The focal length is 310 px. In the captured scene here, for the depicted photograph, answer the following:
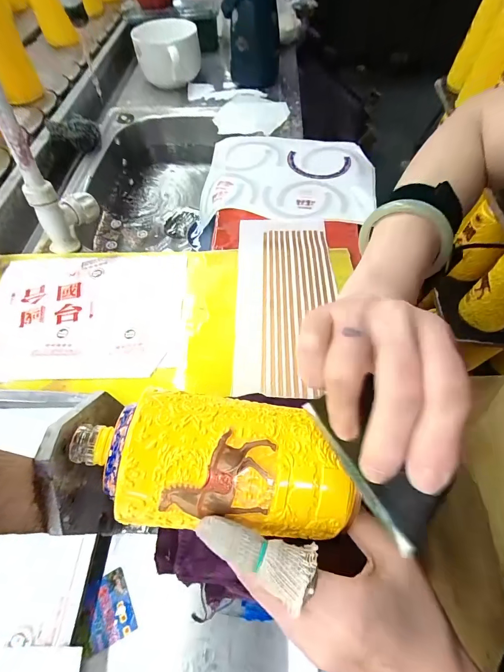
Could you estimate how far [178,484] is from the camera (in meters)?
0.179

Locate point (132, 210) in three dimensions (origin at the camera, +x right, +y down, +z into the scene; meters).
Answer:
(-0.233, -0.245, 0.607)

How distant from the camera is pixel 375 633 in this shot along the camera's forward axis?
0.164 meters

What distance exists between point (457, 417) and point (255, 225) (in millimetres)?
410

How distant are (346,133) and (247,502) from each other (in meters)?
2.412

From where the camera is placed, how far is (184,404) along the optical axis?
204 millimetres

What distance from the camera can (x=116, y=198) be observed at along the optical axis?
626 mm

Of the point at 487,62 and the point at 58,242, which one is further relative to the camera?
the point at 487,62

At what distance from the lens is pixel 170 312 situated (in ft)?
1.284

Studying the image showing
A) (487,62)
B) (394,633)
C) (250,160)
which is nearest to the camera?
(394,633)

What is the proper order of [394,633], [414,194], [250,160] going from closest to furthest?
[394,633] < [414,194] < [250,160]

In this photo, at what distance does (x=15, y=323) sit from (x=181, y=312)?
20.7 cm

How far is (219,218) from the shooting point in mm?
481

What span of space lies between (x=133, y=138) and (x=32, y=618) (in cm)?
80.2

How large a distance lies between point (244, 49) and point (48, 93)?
0.431m

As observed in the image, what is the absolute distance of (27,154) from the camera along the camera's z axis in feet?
1.214

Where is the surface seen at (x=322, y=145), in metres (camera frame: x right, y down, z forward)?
(0.130, -0.353, 0.577)

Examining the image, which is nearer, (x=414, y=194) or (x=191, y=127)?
(x=414, y=194)

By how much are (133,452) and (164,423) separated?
23 mm

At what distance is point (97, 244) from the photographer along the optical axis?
56.5 centimetres

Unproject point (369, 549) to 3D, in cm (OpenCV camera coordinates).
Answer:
(7.6, 13.9, 20.3)

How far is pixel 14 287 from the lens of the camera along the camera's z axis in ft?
1.381

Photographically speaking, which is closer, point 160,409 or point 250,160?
point 160,409
